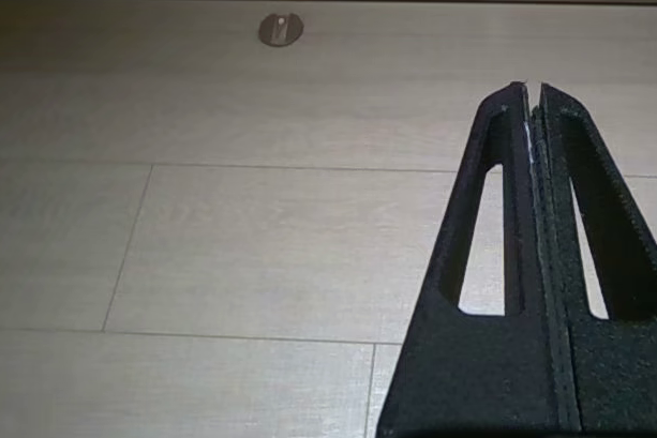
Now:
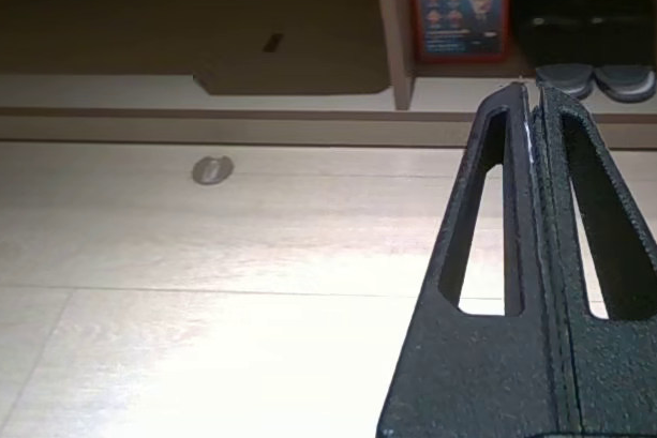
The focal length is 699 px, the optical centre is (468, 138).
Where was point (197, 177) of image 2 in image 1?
[265, 38]
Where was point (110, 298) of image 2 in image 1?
[194, 175]
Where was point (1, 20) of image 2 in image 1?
out of view
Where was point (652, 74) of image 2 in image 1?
out of view
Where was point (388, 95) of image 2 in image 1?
out of view
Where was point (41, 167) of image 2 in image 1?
[89, 27]
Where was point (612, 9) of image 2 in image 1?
out of view
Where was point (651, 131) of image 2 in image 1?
out of view
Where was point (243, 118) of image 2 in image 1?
out of view
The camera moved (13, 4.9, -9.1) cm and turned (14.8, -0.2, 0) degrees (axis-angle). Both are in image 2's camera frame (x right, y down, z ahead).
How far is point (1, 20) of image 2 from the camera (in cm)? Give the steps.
In image 1: out of view, so can't triangulate
Depth by eye ≈ 116.0 cm
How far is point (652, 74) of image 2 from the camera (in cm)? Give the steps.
In image 1: out of view, so can't triangulate
Depth by eye ≈ 98.7 cm
